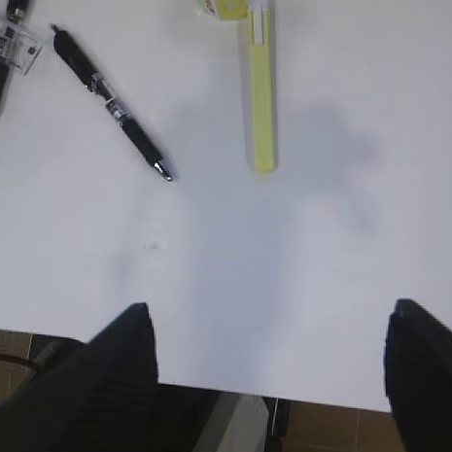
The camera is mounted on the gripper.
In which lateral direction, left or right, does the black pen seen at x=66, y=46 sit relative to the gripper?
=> left
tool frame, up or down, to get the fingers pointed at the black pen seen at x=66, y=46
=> up
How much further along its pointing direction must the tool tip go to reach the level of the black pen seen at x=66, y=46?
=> 28.3 cm
